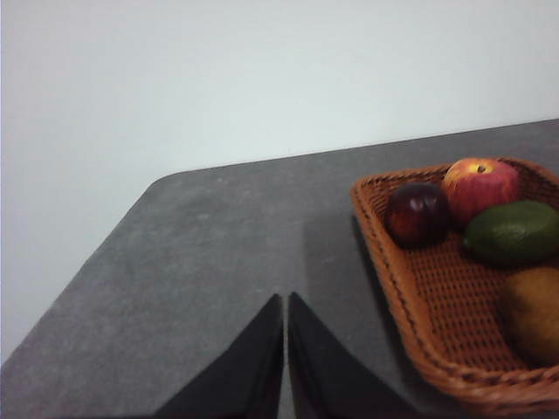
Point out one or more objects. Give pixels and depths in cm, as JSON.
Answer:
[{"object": "golden oval fruit", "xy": [532, 312], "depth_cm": 25.0}]

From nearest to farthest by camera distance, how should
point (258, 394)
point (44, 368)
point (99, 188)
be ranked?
point (258, 394) → point (44, 368) → point (99, 188)

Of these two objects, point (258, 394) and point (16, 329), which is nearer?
point (258, 394)

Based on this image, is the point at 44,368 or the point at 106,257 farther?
the point at 106,257

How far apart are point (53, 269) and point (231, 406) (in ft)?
2.967

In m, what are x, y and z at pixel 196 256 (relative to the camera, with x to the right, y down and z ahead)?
(-0.106, 0.055, 0.471)

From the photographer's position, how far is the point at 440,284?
0.347 metres

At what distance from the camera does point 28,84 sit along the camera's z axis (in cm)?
68.3

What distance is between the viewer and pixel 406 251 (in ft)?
1.296

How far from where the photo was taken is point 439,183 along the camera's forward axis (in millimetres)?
436

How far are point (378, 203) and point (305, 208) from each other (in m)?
0.127

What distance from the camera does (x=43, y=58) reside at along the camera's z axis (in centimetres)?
66.7

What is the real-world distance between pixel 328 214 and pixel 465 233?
19.2 centimetres

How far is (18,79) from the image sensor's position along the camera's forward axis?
679mm

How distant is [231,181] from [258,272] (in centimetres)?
29.9

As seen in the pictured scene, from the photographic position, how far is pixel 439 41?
0.666 metres

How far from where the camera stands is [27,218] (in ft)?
2.574

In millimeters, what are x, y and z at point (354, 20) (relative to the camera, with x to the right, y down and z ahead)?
(111, -310, 650)
